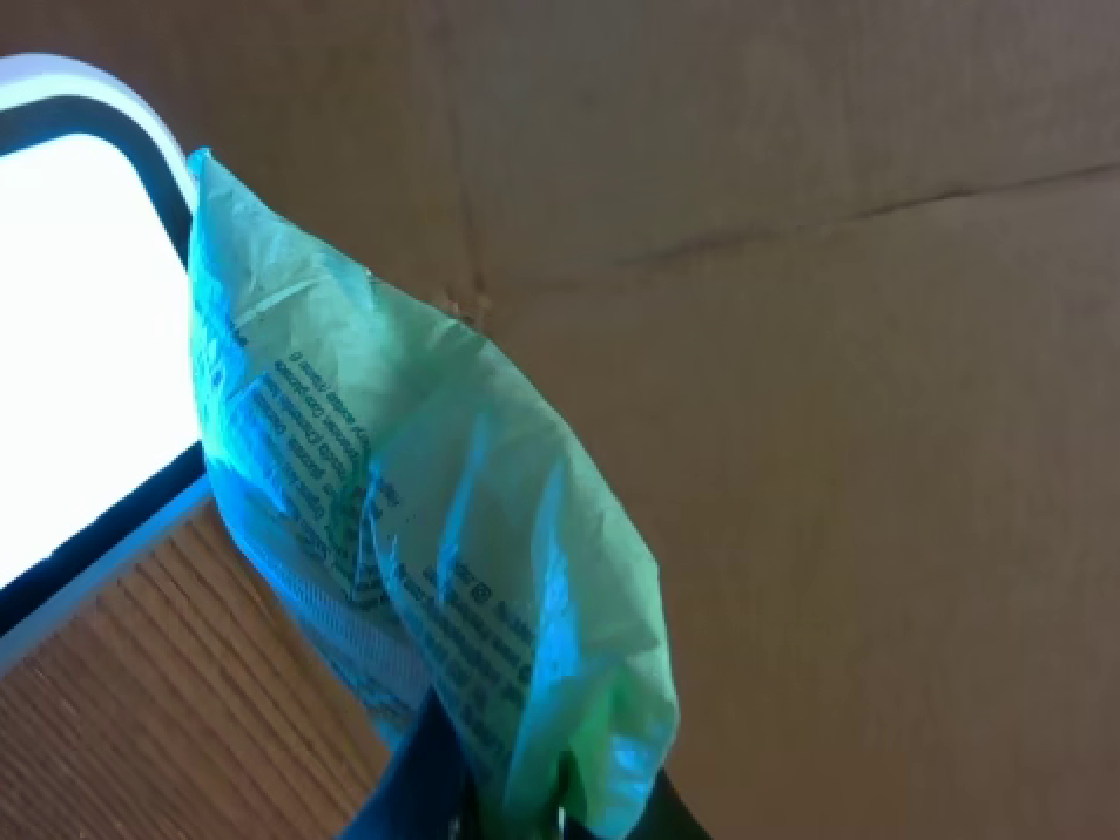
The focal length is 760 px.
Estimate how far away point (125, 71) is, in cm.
20.6
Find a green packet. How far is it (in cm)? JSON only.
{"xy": [423, 515], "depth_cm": 7.9}
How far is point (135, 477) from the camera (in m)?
0.142
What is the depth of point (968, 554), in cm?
24.5
